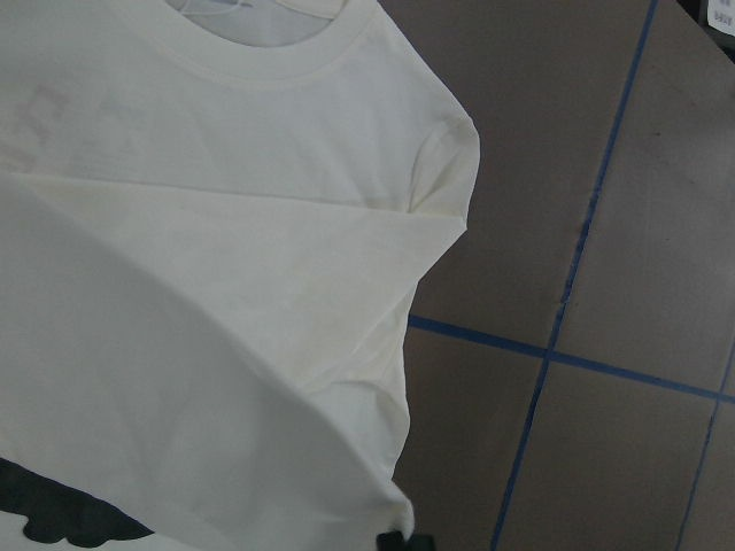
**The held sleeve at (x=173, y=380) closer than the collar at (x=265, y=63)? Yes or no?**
Yes.

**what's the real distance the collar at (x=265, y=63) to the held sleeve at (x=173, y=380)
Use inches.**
9.0

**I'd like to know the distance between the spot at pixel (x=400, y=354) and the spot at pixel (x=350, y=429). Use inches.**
2.7

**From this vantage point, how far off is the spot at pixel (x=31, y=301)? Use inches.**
7.8

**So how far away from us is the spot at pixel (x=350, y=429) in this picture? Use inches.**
16.3

